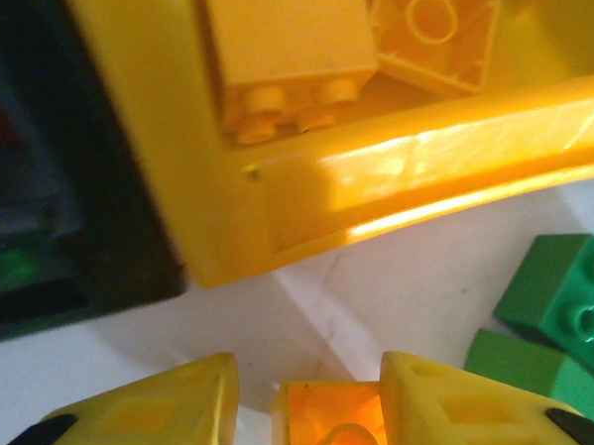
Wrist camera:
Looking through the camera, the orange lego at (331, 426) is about 8.7 centimeters away.
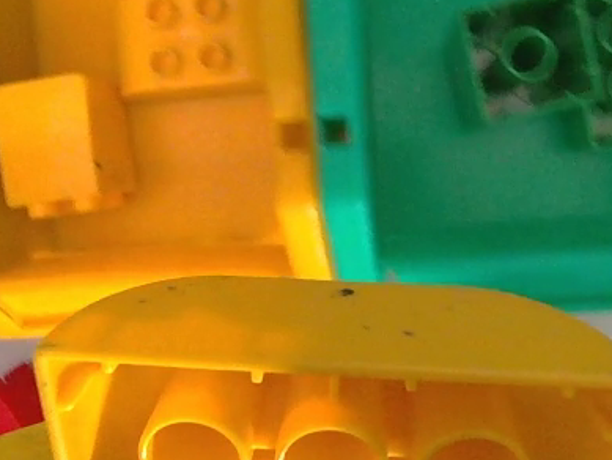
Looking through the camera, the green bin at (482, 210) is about 20.8 centimeters away.
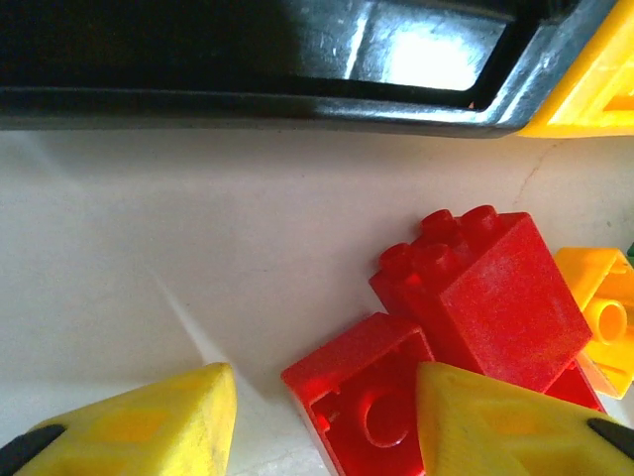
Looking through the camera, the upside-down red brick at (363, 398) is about 8.5 centimeters away.
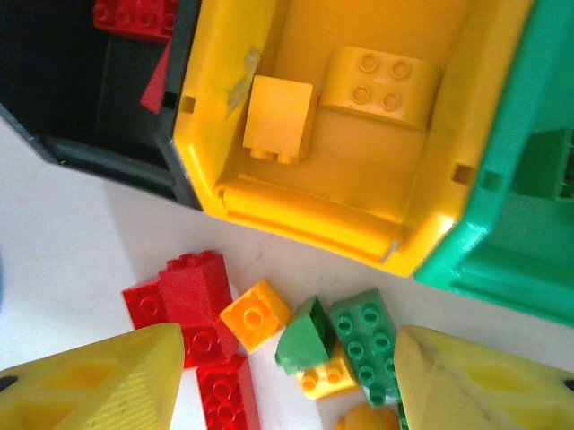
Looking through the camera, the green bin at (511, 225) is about 19.5 centimeters away.
